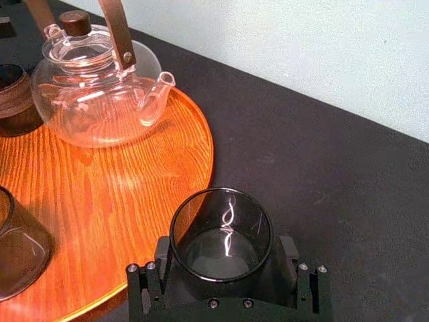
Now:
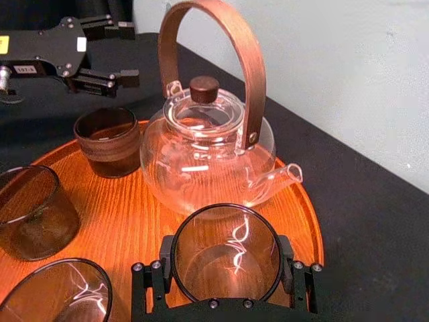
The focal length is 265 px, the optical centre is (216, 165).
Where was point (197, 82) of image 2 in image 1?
[66, 15]
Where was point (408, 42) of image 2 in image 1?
out of view
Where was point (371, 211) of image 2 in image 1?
[256, 114]
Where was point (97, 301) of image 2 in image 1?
hidden
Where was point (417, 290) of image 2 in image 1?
[288, 158]
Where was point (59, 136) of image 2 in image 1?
out of view
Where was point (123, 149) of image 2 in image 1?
[17, 103]
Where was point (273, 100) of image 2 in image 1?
[172, 45]
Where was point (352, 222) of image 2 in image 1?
[241, 125]
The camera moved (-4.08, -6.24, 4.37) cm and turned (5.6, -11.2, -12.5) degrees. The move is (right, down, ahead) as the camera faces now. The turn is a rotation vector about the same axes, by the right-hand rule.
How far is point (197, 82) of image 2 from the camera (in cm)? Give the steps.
Same point in image 1: (66, 15)
Lens distortion: small
With the camera's turn undone = (66, 15) rotated by (-5.6, 11.2, 12.5) degrees = (161, 37)
Parallax in y = 37 − 82 = -45 px
Pixels from centre = 37 − 165 = -128 px
Depth = (focal length × move down − pixels from centre × move ahead) ÷ parallax = (265 × (-6.24) − (-128) × 4.37) ÷ (-45) = (-1653.6 − (-559.36)) ÷ (-45) = -1094.24 ÷ (-45) = 24.3 cm
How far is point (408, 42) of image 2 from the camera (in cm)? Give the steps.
Same point in image 1: out of view, so can't triangulate
Depth by eye ≈ 26.5 cm
